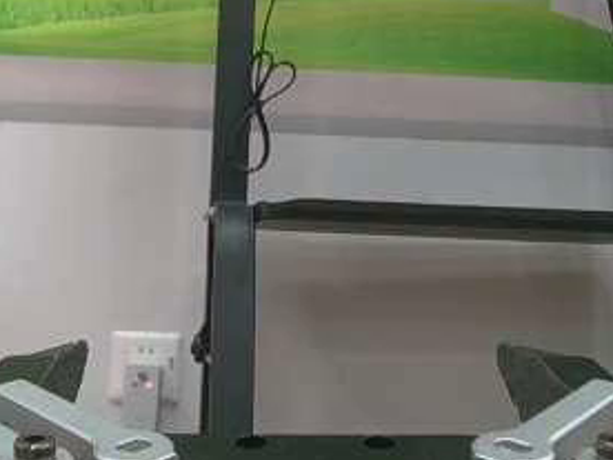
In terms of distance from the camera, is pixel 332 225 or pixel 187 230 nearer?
pixel 332 225

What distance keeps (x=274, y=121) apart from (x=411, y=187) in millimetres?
194

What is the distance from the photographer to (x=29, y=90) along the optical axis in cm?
105.7

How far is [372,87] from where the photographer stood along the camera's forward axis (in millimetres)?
1116

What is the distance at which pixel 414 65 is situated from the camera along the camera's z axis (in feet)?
3.69

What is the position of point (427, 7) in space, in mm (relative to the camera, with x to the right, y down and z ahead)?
(158, -291, 1127)

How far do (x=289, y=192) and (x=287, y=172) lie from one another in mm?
25

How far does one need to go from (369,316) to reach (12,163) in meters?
0.48

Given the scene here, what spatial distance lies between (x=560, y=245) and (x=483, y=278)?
4.43 inches

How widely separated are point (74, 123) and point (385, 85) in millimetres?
398

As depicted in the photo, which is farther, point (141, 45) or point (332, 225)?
point (141, 45)

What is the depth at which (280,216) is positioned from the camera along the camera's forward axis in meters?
0.80

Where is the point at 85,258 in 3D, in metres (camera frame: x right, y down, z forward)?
(-0.271, 0.035, 1.062)

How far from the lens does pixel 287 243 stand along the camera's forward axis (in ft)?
3.60

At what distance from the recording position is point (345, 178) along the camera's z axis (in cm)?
110.8

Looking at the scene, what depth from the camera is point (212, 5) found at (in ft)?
3.57

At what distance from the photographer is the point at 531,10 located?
1147 millimetres

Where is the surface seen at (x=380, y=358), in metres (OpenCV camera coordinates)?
(0.092, 0.159, 1.108)

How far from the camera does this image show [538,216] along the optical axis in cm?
83.0

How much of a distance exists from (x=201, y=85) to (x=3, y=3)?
27.0 centimetres

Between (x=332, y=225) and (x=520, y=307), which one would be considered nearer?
(x=332, y=225)
